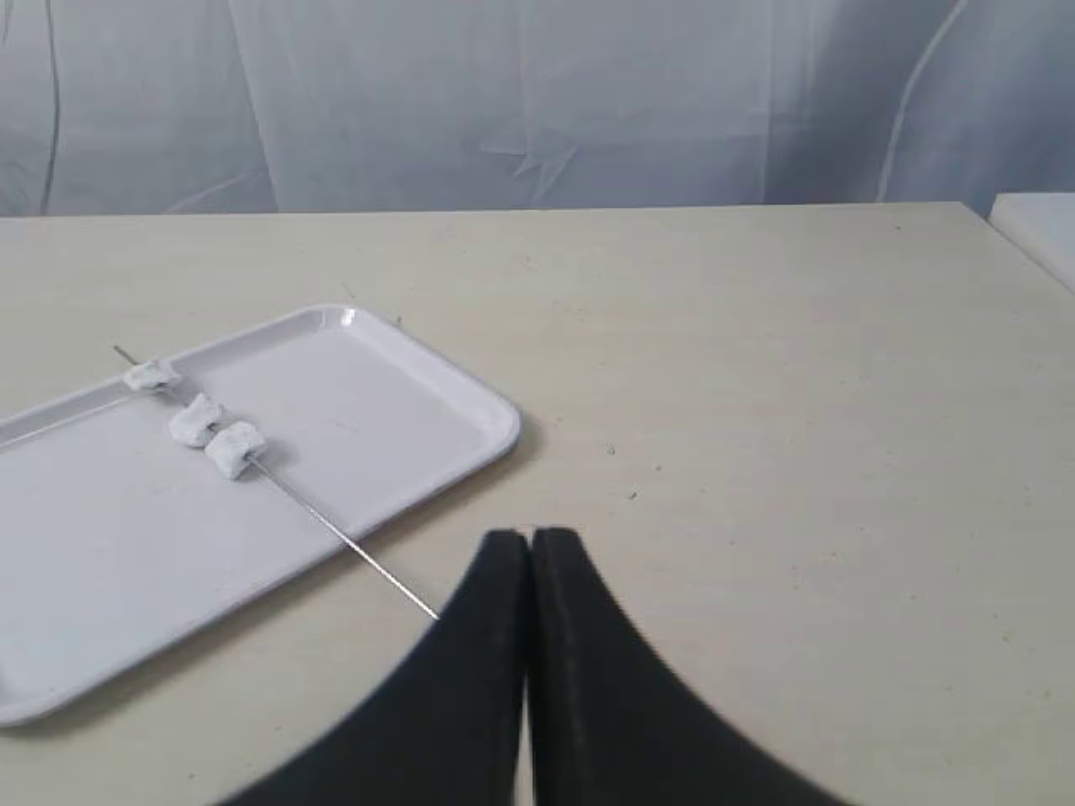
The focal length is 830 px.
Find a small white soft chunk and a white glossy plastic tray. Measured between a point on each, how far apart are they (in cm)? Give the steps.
Small white soft chunk: pixel (241, 440), depth ~ 42.1 cm
White glossy plastic tray: pixel (131, 546), depth ~ 36.2 cm
Gap across the image ~ 4.8 cm
Depth gap = 42.1 - 36.2 = 5.9 cm
Straight-line distance = sqrt(gap across the image**2 + depth gap**2) = sqrt(4.8**2 + 5.9**2) = 7.6 cm
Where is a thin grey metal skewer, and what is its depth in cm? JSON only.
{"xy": [170, 393], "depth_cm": 46.1}
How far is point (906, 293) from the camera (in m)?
0.539
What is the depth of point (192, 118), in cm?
74.2
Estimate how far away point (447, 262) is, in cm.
59.2
